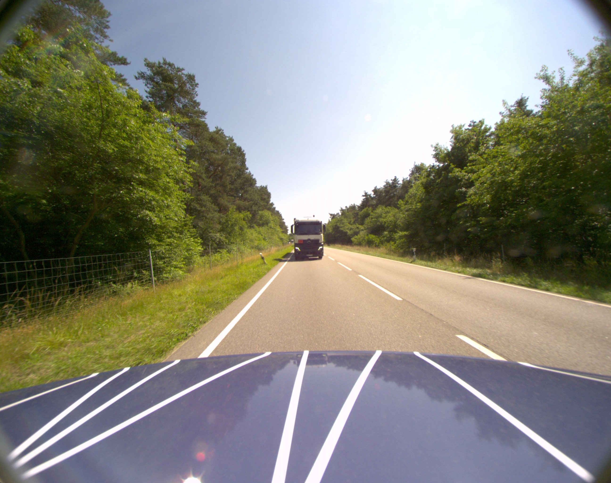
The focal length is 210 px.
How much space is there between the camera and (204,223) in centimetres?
2613

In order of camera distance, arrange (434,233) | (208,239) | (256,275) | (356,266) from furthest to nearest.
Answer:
(208,239) > (434,233) > (356,266) > (256,275)

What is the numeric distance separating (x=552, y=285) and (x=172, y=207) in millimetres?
13997

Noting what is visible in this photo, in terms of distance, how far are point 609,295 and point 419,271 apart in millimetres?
5537

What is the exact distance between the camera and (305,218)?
18.4 m

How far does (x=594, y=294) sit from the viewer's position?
641cm

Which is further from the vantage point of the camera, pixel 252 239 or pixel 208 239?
pixel 252 239

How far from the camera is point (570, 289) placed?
6699 millimetres

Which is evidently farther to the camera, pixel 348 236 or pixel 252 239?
pixel 348 236

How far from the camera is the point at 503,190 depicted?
14430 millimetres

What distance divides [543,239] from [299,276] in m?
14.5

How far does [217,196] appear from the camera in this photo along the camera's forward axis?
88.8 ft

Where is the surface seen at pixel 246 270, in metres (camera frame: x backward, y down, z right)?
(-12.75, 1.57, -3.55)

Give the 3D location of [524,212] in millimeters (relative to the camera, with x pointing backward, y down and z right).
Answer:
(-10640, -1567, 10803)

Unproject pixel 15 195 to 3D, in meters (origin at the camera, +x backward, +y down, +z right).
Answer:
(-5.31, -1.20, -7.21)

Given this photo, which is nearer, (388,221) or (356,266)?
(356,266)

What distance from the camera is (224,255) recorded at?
24618 mm

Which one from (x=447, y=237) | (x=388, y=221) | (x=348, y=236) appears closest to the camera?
(x=447, y=237)

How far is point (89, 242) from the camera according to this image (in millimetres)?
9473

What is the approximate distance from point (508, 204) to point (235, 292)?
17143mm

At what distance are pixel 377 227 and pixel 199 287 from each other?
44.9 m

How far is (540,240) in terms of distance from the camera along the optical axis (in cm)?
1256

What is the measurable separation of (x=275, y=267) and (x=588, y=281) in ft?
43.2
